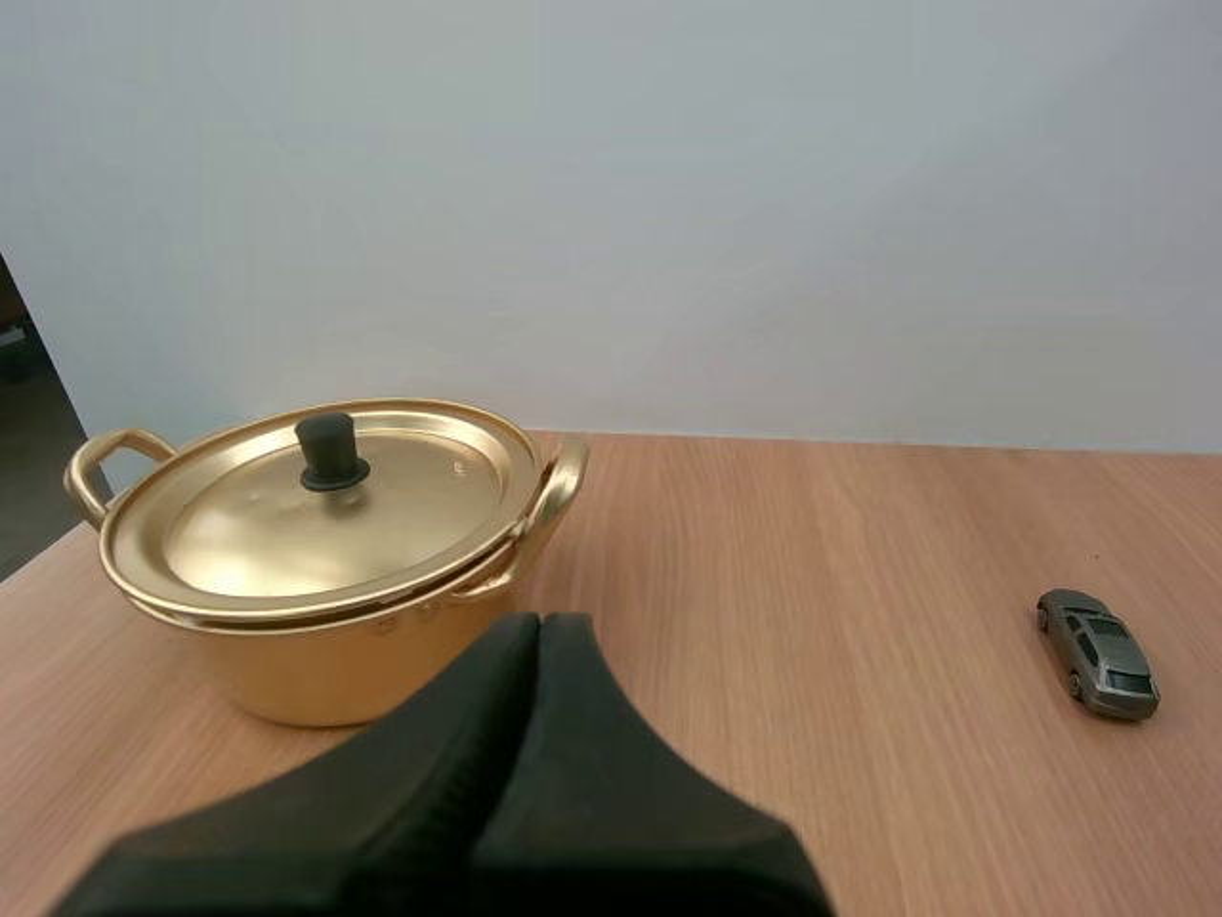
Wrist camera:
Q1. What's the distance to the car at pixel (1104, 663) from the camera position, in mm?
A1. approximately 280 millimetres

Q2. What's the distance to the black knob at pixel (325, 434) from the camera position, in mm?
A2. approximately 291 millimetres

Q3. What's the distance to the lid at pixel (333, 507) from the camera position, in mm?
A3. approximately 286 millimetres

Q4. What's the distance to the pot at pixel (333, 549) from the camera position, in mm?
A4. approximately 264 millimetres

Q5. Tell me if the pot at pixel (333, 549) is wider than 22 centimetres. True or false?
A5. false

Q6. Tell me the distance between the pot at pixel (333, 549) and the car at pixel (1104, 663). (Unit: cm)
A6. approximately 29.1 centimetres

